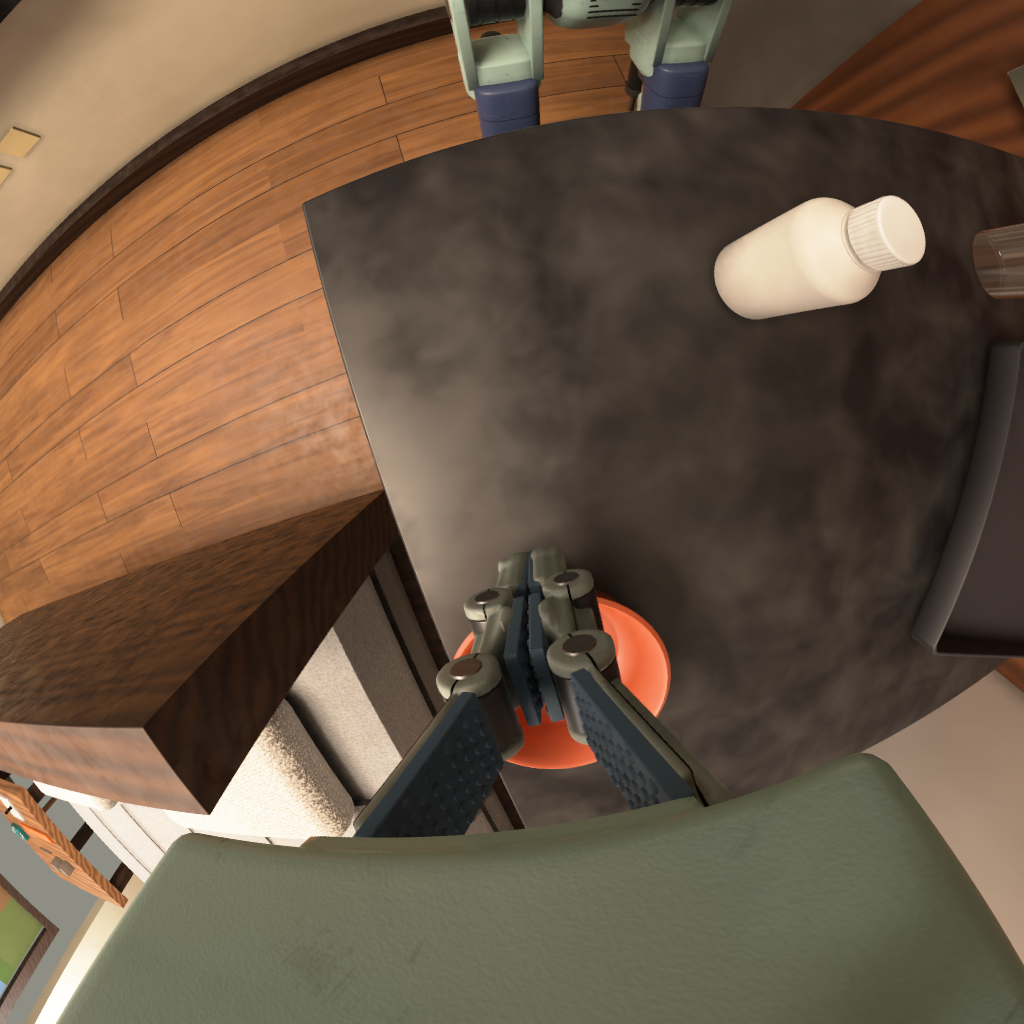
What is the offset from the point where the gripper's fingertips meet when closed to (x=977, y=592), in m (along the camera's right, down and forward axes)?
(0.353, 0.032, 0.068)

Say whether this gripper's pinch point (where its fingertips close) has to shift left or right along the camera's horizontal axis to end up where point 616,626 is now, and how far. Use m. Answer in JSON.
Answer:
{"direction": "right", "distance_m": 0.045}

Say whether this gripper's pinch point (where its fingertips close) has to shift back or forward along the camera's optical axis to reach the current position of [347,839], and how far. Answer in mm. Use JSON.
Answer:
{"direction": "back", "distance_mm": 117}

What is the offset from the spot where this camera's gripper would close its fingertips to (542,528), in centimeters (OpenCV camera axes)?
(0.6, -2.3, 6.0)

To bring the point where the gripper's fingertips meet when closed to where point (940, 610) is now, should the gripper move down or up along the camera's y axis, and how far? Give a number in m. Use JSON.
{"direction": "down", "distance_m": 0.035}

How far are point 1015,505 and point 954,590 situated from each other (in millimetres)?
116

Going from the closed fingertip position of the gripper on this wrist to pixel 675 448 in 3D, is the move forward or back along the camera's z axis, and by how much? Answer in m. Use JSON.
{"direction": "forward", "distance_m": 0.048}

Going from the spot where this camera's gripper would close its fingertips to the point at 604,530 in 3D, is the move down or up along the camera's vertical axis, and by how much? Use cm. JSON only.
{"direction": "up", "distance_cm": 2.2}

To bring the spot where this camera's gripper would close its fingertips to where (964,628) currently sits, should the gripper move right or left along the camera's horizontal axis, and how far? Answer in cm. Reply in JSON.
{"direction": "right", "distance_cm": 35.2}

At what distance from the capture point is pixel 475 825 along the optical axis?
3.464 ft

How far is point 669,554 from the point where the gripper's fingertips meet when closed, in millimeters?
95

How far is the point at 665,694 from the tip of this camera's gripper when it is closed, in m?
0.092

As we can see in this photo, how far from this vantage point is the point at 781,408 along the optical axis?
0.208 metres

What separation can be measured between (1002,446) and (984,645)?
7.16 inches

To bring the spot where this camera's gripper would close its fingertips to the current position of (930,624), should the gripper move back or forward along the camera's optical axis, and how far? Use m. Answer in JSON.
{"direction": "forward", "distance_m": 0.057}

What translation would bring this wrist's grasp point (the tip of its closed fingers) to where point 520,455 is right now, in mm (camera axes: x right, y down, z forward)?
(-5, -57, 50)

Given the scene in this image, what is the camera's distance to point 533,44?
0.359 meters

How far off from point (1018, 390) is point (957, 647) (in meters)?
0.197

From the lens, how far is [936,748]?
1.409 ft

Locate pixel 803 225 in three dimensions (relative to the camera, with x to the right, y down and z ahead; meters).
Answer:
(0.096, -0.094, 0.114)
